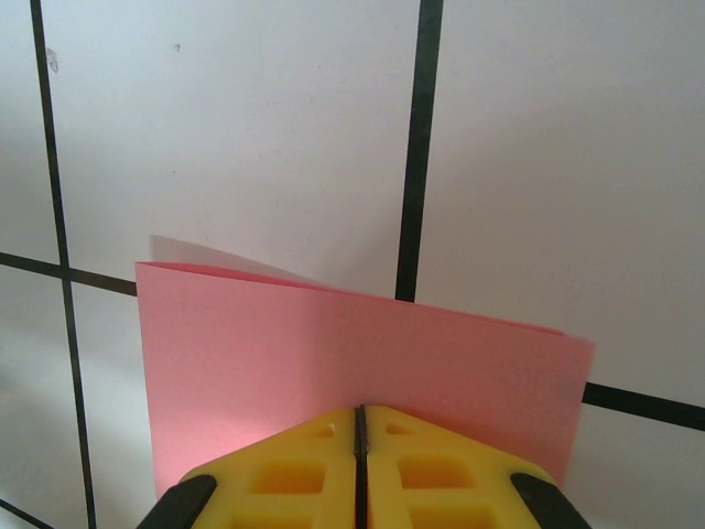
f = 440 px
Need depth of the point at (414, 123) from the camera. (Unit: millimeters) Format: JSON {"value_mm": 76}
Say the depth of the point at (401, 17). (Unit: millimeters) Format: JSON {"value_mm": 74}
What's the z-distance of the point at (249, 84) from the camera in millimeters? Format: JSON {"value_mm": 88}
